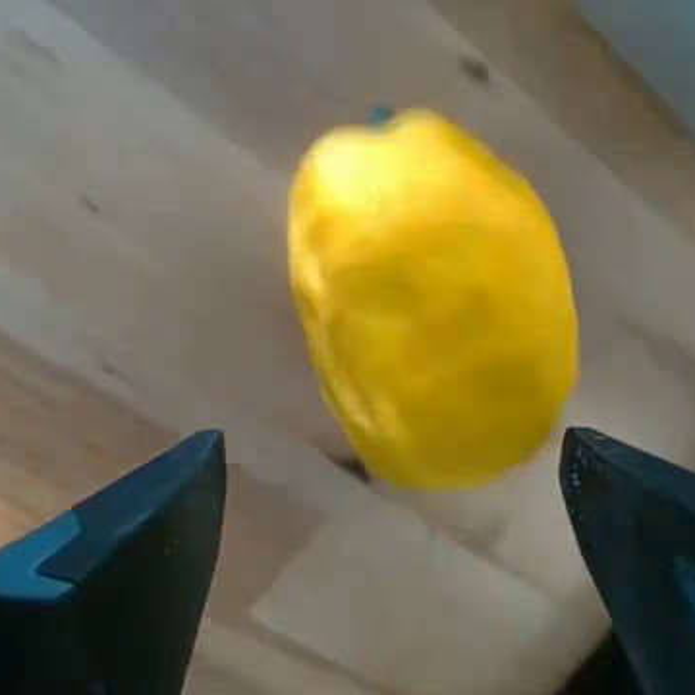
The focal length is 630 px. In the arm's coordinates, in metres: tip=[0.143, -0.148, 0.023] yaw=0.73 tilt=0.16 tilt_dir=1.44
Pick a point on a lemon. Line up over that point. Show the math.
Lemon: at (435, 296)
Going straight down, the gripper lands at: (407, 456)
Error right in the image ~ 0.001 m
Error up in the image ~ 0.029 m
Image right, in the arm's axes = (cos(yaw), sin(yaw)) = (cos(0.73), sin(0.73)) = (0.745, 0.667)
Image up, in the arm's axes = (-sin(yaw), cos(yaw)) = (-0.667, 0.745)
Move = error right * image right + error up * image up = 0.001 * (0.745, 0.667) + 0.029 * (-0.667, 0.745) = (-0.019, 0.022) m
Target = tip + move = (0.143, -0.148) + (-0.019, 0.022) = (0.124, -0.126) m
Length of the move = sqrt((-0.019)**2 + 0.022**2) = 0.029 m
Lined up before the move (within 0.02 m)? 0.029 >= 0.02, so no
